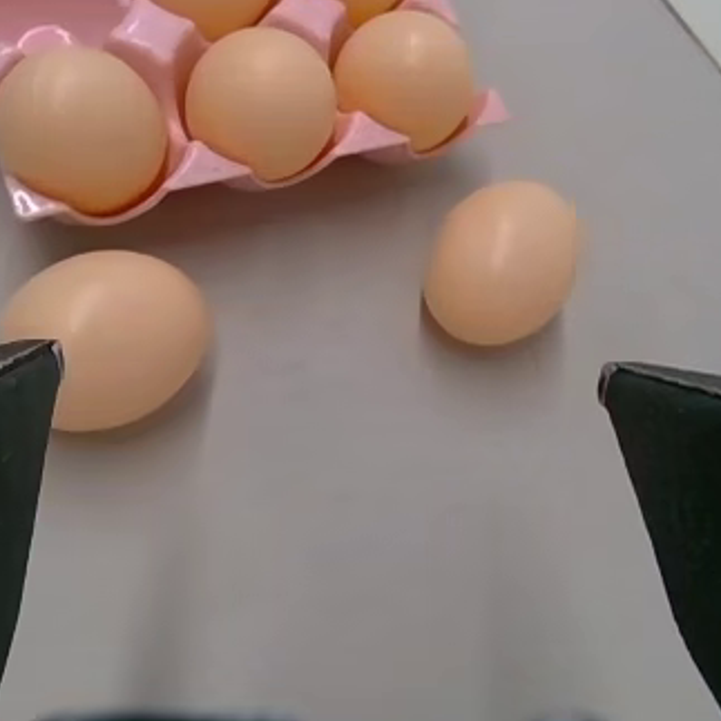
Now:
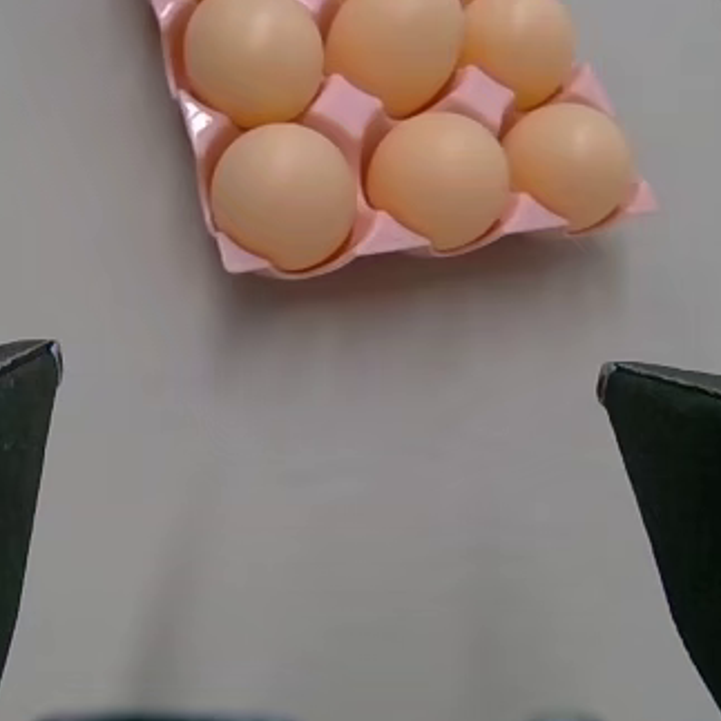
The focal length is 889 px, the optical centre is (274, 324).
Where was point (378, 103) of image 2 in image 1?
[189, 24]
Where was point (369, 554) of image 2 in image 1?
[202, 518]
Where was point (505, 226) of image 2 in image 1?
[338, 148]
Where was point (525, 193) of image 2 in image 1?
[359, 111]
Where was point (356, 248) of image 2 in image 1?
[167, 183]
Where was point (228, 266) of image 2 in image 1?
[21, 213]
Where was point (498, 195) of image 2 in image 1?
[325, 114]
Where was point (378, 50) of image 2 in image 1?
out of view
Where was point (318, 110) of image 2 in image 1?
[122, 36]
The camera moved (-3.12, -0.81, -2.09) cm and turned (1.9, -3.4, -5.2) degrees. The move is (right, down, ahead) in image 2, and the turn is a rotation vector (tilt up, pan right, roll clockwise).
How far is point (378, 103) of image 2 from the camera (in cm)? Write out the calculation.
In image 1: (189, 24)
Lens distortion: small
Without the rotation = (189, 24) rotated by (-1.9, 3.4, 5.2) degrees = (268, 53)
Disparity in x = 268 − 378 = -110 px
Pixels from centre = 268 − 274 = -6 px
Depth = (focal length × move right − pixels from centre × move ahead) ÷ disparity = (889 × (-3.12) − (-6) × (-2.09)) ÷ (-110) = (-2773.68 − 12.54) ÷ (-110) = -2786.22 ÷ (-110) = 25.3 cm
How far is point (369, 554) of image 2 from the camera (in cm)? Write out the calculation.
In image 1: (202, 518)
Lens distortion: small
Without the rotation = (202, 518) rotated by (-1.9, 3.4, 5.2) degrees = (236, 543)
Disparity in x = 236 − 369 = -133 px
Pixels from centre = 236 − 274 = -38 px
Depth = (focal length × move right − pixels from centre × move ahead) ÷ disparity = (889 × (-3.12) − (-38) × (-2.09)) ÷ (-133) = (-2773.68 − 79.42) ÷ (-133) = -2853.1 ÷ (-133) = 21.5 cm
